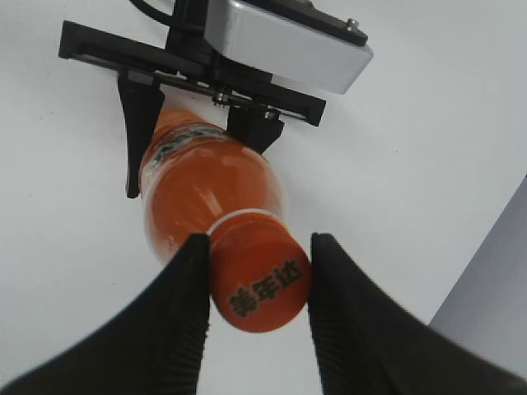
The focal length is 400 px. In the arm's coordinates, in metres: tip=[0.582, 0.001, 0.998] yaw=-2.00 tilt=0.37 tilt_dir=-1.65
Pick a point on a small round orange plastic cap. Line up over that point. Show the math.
Small round orange plastic cap: pixel (259, 284)
Going straight down, the gripper lands at: (261, 266)
Gap right in the image ≈ -0.005 m
Gap up in the image ≈ 0.002 m
Image right, in the arm's axes = (cos(yaw), sin(yaw)) = (cos(-2.00), sin(-2.00)) = (-0.416, -0.909)
Image up, in the arm's axes = (-sin(yaw), cos(yaw)) = (0.909, -0.416)
Move = gap right · image right + gap up · image up = -0.005 · (-0.416, -0.909) + 0.002 · (0.909, -0.416) = (0.004, 0.004) m
New position = tip + move = (0.582, 0.001) + (0.004, 0.004) = (0.586, 0.005) m
Length of the move = √(0.004² + 0.004²) = 0.006 m
Lined up before moving (within 0.02 m)? 0.006 < 0.02, so yes
